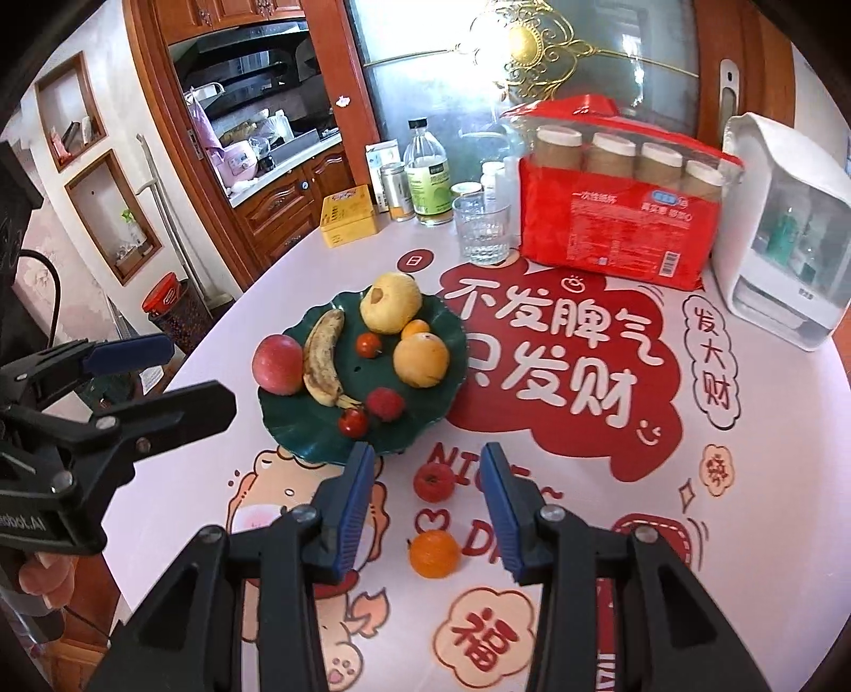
Input: Estimate the small red fruit located at column 435, row 479's real width, not how big it looks in the image. Use a full sentence.
Output: A grasp on the small red fruit located at column 435, row 479 requires a jaw opening of about 33 millimeters.
Input: Which is closer to the camera if you compare the small red fruit located at column 435, row 479 and the green plate? Use a full sentence.
Output: Comparing how far the small red fruit located at column 435, row 479 and the green plate are from the camera, the nearer is the small red fruit.
Input: Next: the small red apple located at column 279, row 359 or the small orange fruit located at column 432, row 553, which is closer to the camera? Use a full sentence.
Output: In this photo, of the small red apple located at column 279, row 359 and the small orange fruit located at column 432, row 553, the one closer to the camera is the small orange fruit.
